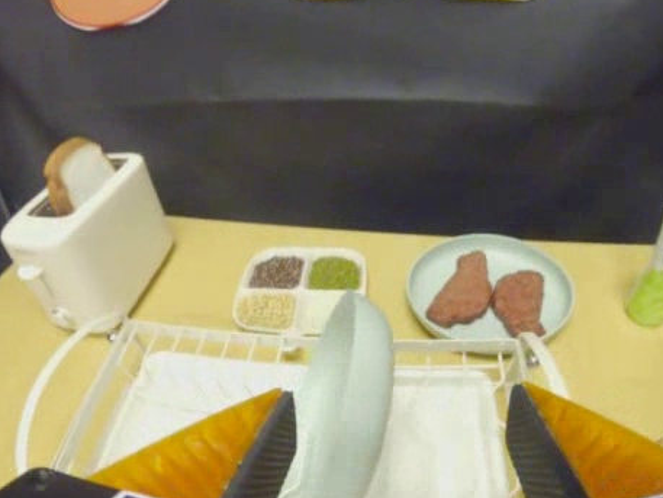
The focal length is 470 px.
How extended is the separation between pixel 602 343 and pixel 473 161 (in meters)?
0.367

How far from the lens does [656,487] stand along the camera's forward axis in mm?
71

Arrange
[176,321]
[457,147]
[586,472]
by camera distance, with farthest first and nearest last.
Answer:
[457,147] → [176,321] → [586,472]

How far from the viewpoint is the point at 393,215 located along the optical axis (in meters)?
0.765

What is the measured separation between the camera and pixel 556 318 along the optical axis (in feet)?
1.586

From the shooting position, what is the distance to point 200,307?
0.580 m

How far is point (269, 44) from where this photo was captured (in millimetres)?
612

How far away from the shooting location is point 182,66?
64.9 centimetres

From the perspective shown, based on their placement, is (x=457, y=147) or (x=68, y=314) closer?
(x=68, y=314)

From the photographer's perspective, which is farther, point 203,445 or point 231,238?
point 231,238

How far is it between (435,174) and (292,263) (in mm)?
272

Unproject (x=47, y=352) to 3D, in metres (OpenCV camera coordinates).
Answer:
(-0.376, 0.159, 0.510)

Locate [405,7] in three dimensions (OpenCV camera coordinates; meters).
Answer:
(0.089, -0.372, 0.547)

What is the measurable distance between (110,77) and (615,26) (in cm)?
79.4

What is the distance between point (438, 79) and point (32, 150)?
0.797m

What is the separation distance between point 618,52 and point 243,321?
65.6cm

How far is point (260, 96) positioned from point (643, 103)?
58.6 cm

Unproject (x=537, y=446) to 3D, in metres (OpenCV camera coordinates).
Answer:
(0.052, 0.063, 0.107)

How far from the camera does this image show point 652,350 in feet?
1.420

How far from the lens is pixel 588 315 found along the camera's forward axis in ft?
1.655

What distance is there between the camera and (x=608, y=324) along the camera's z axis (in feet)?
1.588

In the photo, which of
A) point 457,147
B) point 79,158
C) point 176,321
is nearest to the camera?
point 79,158
